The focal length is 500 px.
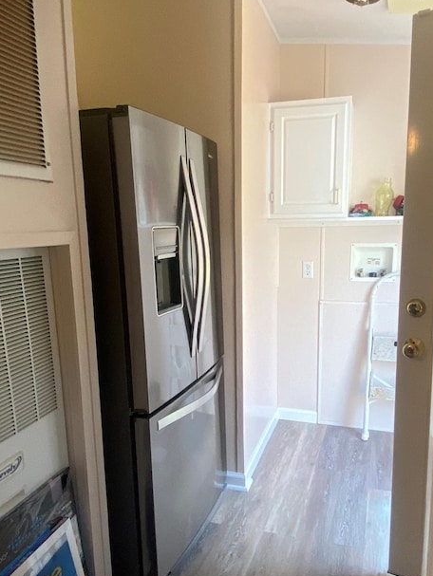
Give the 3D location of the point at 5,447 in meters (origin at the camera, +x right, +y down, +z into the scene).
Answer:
(-0.57, 0.43, 1.35)

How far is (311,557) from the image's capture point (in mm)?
2056

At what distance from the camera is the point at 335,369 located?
3.25 metres

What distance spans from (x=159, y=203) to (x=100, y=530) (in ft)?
3.79

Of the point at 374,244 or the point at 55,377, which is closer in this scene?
the point at 55,377

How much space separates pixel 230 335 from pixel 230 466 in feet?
2.38

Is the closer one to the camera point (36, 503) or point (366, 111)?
point (36, 503)

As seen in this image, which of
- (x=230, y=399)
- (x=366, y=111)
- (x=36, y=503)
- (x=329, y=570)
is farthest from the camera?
(x=366, y=111)

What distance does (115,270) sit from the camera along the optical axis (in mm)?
1692

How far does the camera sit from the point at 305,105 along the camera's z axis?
2.87m

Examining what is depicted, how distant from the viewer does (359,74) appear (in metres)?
3.04

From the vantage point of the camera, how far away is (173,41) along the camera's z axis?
2341 mm

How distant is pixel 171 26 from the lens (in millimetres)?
2330

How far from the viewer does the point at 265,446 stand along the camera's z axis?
3052mm

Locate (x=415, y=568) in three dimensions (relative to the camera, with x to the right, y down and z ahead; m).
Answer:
(0.78, 1.10, 1.85)

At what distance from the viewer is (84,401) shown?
1.58 metres

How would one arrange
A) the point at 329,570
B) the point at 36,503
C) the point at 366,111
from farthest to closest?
the point at 366,111
the point at 329,570
the point at 36,503

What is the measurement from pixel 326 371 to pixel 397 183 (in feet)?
4.23

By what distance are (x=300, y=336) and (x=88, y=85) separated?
76.7 inches

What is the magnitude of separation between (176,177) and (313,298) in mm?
1637

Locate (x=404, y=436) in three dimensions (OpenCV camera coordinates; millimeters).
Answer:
(689, 544, 1763)

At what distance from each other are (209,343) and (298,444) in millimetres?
1249
